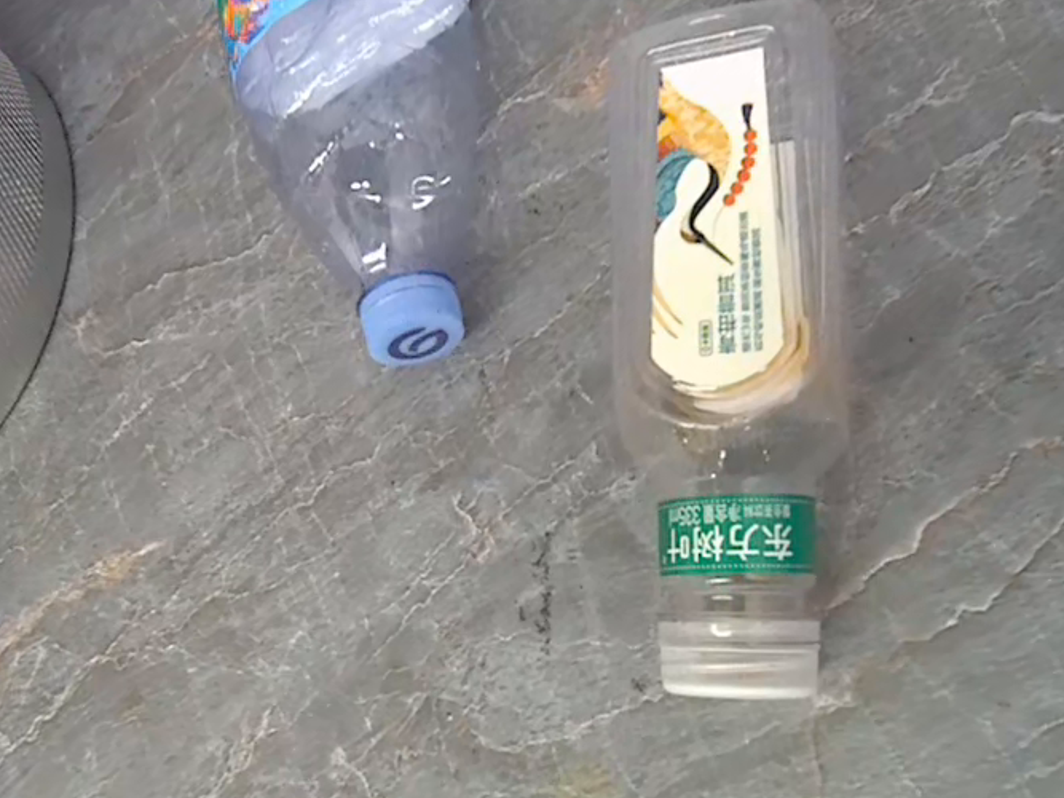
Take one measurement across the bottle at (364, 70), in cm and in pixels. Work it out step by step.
Real size ≈ 8.3 cm
Endpoints: (236, 100), (477, 45)
Size in pixels = sqrt((477 - 236)^2 + (100 - 45)^2) = 247 px
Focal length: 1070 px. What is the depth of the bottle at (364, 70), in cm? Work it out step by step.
Depth = focal length * real size / size in pixels = 1070 * 8.3 / 247 = 36.0 cm
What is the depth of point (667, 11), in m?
0.348
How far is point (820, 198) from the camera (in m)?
0.261
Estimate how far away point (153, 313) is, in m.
0.430
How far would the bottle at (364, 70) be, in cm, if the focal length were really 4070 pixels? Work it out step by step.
Depth = focal length * real size / size in pixels = 4070 * 8.3 / 247 = 136.8 cm
